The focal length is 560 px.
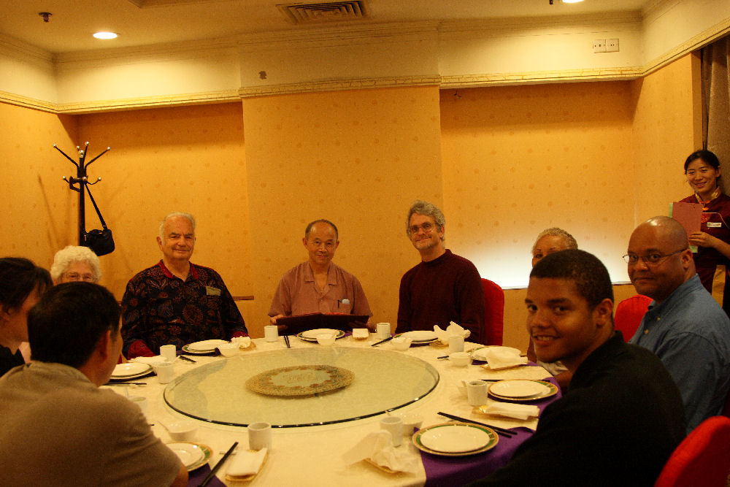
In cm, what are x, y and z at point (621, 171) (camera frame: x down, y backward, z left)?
(-64, -502, -230)

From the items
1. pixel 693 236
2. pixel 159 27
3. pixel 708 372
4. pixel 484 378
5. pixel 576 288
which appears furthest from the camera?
pixel 159 27

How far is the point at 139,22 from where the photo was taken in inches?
172

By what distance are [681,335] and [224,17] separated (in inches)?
153

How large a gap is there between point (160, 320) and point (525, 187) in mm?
3297

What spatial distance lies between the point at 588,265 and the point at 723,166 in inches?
126

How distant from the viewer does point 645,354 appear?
4.24ft

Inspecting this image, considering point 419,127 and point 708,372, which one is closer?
point 708,372

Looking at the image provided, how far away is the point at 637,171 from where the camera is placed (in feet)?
16.2

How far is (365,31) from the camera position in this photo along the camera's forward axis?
182 inches

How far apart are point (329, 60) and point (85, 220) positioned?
2742mm

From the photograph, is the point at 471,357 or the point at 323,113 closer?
the point at 471,357

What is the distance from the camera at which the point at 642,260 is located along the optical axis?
209 centimetres

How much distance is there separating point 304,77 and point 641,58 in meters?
2.81

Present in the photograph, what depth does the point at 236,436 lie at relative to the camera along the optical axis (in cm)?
170

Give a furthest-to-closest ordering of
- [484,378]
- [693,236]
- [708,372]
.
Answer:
1. [693,236]
2. [484,378]
3. [708,372]

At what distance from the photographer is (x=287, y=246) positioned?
4.79 meters

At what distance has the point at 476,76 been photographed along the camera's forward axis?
4746mm

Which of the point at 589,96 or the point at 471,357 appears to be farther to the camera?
the point at 589,96

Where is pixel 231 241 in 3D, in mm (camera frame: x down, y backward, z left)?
(-20, -5234, 1249)

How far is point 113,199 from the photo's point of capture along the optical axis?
209 inches

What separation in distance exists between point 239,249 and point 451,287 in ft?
8.51

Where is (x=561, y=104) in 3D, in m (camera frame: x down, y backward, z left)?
(-1.23, -4.98, -1.74)
